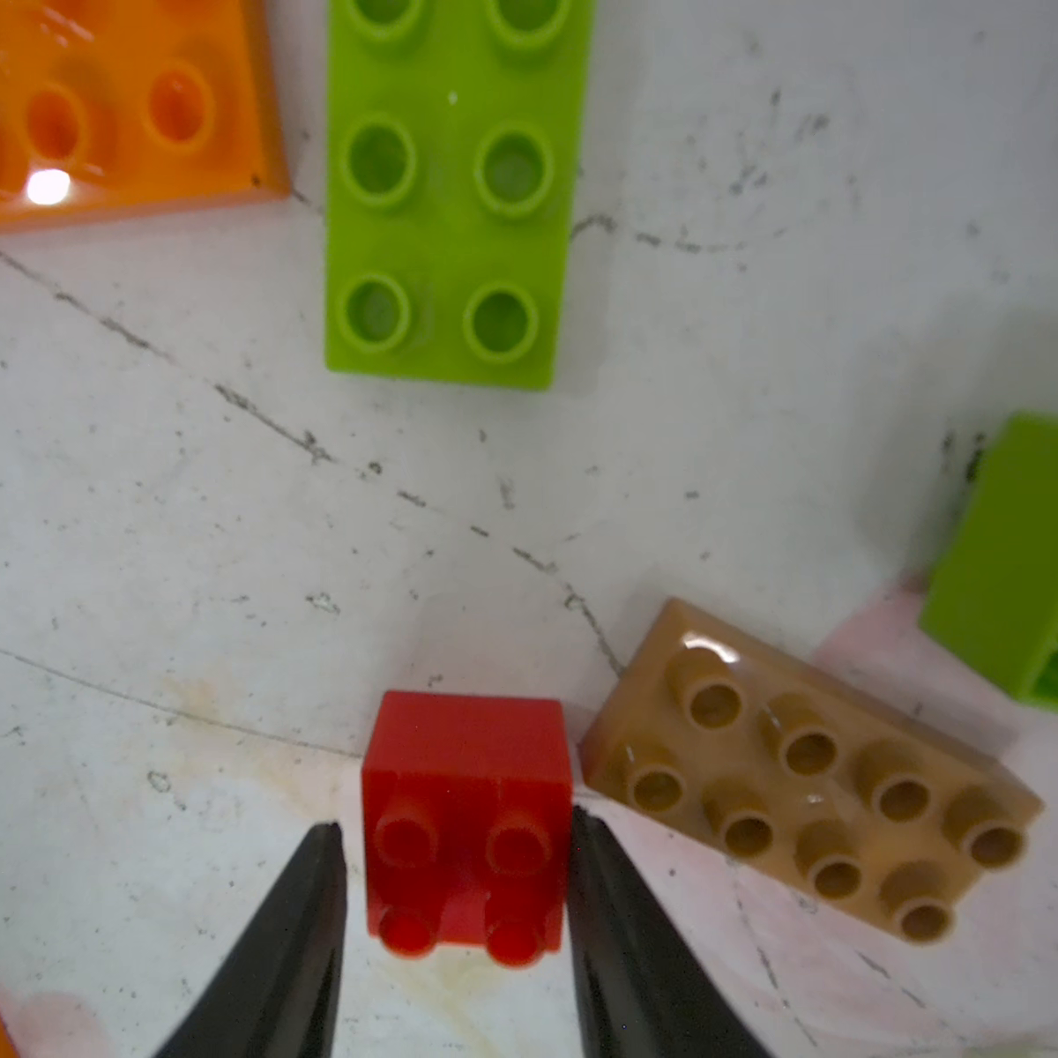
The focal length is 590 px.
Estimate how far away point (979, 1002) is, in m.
0.115
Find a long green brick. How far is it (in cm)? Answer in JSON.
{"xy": [450, 182], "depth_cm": 7.3}
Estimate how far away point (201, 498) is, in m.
0.099
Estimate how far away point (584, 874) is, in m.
0.084
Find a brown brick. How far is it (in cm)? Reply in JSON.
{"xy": [812, 778], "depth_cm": 8.9}
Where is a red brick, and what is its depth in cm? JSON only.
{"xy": [468, 804], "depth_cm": 8.9}
